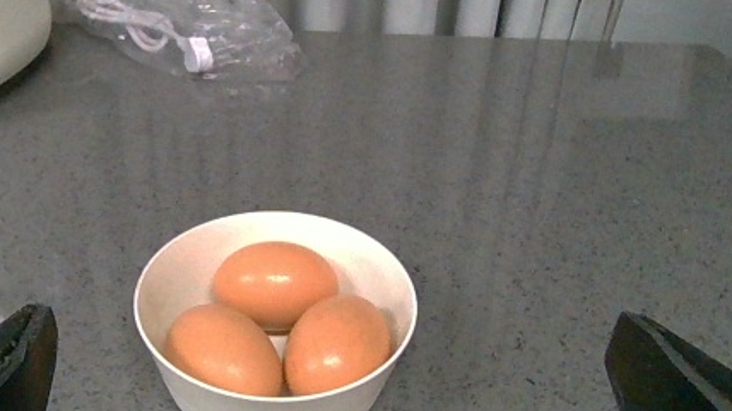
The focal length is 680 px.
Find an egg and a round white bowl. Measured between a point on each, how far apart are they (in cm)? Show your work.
Egg: at (339, 341), depth ≈ 26.5 cm
Round white bowl: at (175, 279), depth ≈ 31.5 cm
Gap in the image plane ≈ 7.2 cm
Depth gap = 31.5 − 26.5 = 5.0 cm
Total distance = √(gap in the image plane² + depth gap²) = √(7.2² + 5.0²) = 8.8 cm
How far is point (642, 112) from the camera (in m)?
0.568
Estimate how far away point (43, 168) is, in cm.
47.7
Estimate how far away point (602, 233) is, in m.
0.412
